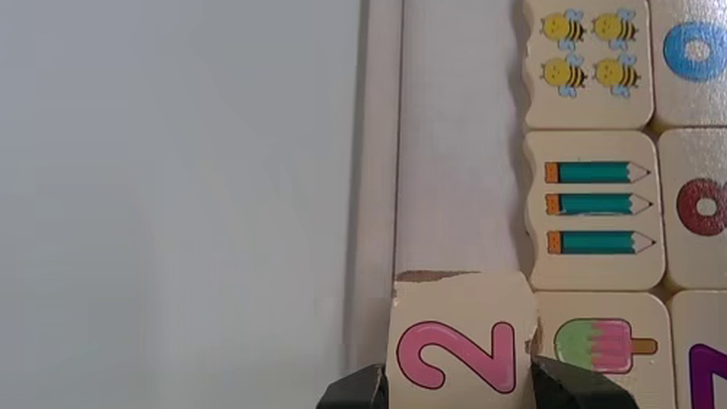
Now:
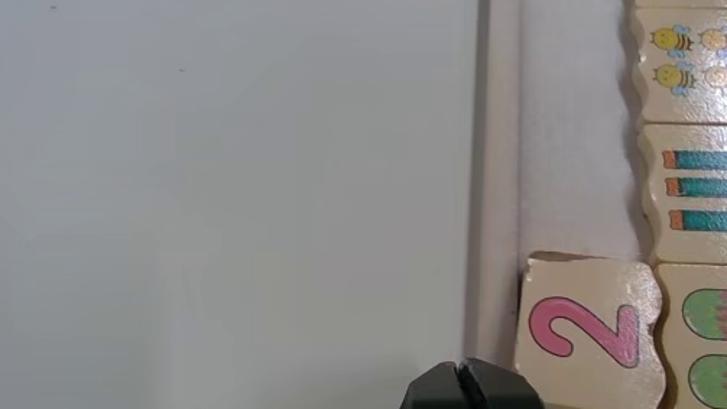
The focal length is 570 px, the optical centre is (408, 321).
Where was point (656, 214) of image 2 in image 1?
[535, 235]
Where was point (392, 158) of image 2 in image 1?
[263, 177]
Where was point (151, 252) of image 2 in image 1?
[17, 293]
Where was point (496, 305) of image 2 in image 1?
[368, 341]
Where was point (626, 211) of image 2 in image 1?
[508, 228]
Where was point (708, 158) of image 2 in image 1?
[592, 169]
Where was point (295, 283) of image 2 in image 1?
[165, 323]
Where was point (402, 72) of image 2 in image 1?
[274, 74]
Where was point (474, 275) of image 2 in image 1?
[347, 308]
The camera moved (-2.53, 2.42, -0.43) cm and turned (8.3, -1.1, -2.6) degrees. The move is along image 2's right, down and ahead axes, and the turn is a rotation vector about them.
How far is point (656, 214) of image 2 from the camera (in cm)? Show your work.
Same point in image 1: (535, 235)
Lens distortion: small
Corrected for the turn = (535, 235) rotated by (-8.3, 1.1, 2.6) degrees = (547, 324)
Shift in y = 324 - 214 = 110 px
Pixels from centre = 324 - 321 = 3 px
Depth = (focal length × move down - pixels from centre × move ahead) / shift = (570 × 2.42 - 3 × (-0.43)) / 110 = (1379.4 - (-1.29)) / 110 = 1380.69 / 110 = 12.6 cm
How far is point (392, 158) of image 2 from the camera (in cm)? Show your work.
Same point in image 1: (263, 177)
Lens distortion: small
Corrected for the turn = (263, 177) rotated by (-8.3, 1.1, 2.6) degrees = (283, 257)
Shift in x = 283 - 392 = -109 px
Pixels from centre = 283 - 408 = -125 px
Depth = (focal length × move right - pixels from centre × move ahead) / shift = (570 × (-2.53) - (-125) × (-0.43)) / (-109) = (-1442.1 - 53.75) / (-109) = -1495.85 / (-109) = 13.7 cm
